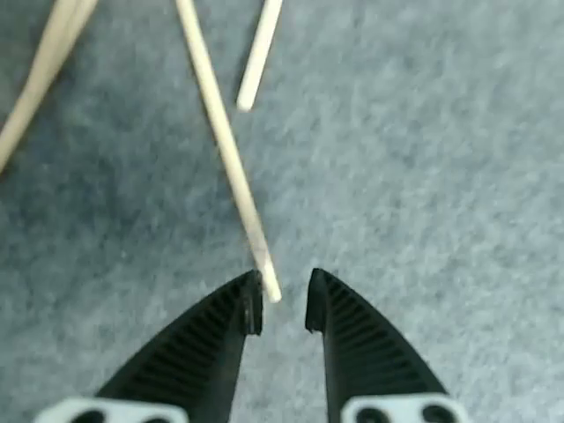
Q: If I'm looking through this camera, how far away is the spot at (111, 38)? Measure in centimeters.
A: roughly 13.4 centimeters
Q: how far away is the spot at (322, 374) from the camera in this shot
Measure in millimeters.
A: roughly 153 millimeters
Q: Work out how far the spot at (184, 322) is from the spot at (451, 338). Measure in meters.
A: roughly 0.107 meters
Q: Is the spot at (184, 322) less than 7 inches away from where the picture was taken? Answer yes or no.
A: yes
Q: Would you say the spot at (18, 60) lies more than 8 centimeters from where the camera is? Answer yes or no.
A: yes
